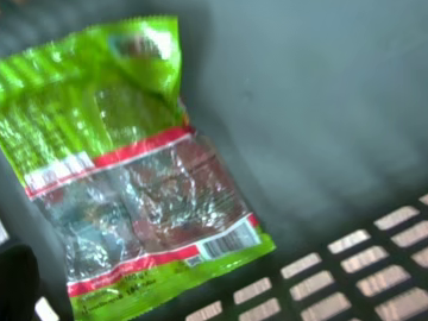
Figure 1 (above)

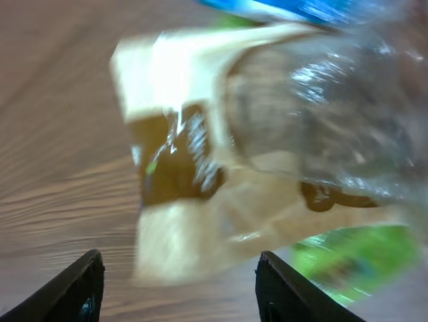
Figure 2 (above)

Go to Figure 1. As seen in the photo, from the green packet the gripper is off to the right.
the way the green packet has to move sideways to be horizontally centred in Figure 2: left.
